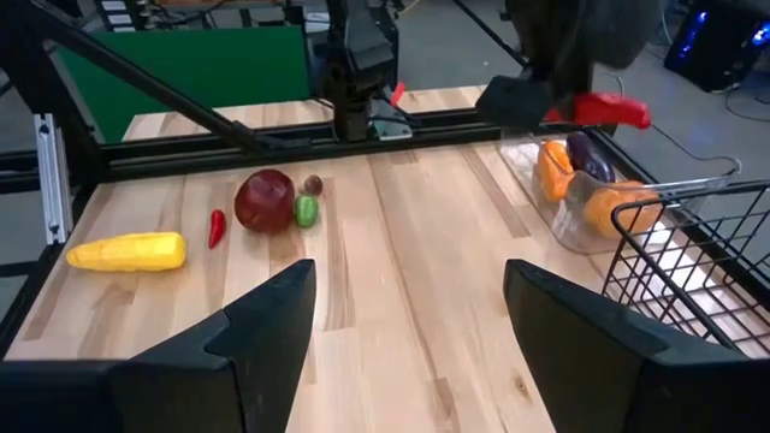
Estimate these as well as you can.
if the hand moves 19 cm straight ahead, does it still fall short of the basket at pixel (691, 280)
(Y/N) Y
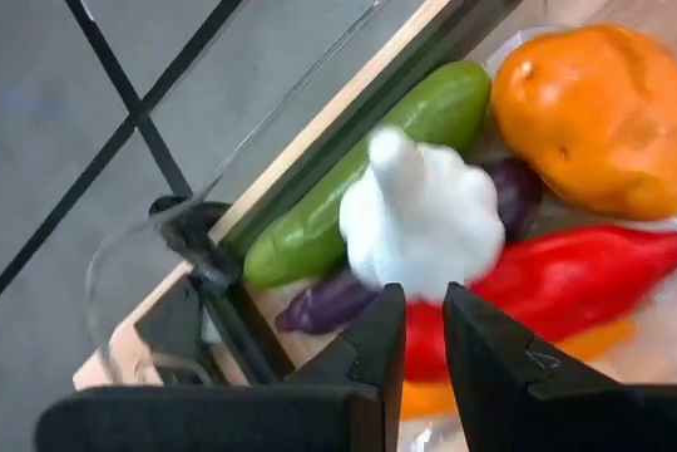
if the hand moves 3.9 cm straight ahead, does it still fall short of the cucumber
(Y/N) Y
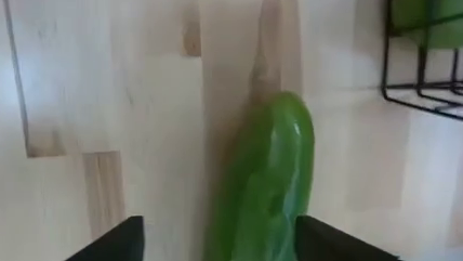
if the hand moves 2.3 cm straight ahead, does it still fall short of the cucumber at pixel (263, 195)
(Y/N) Y
